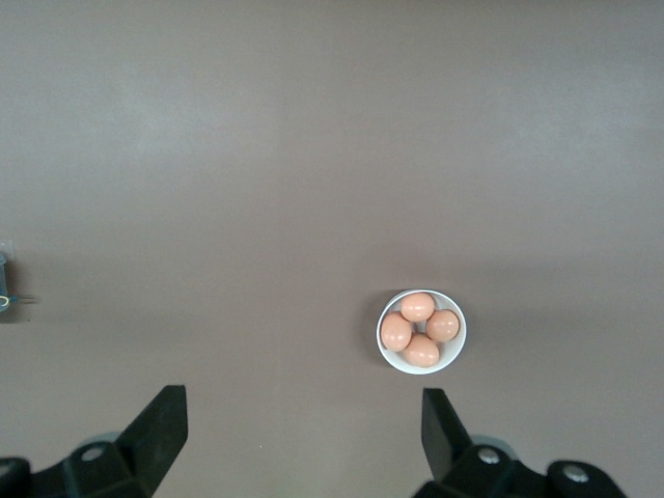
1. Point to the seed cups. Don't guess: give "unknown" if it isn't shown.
unknown
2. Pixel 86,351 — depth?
about 58.6cm
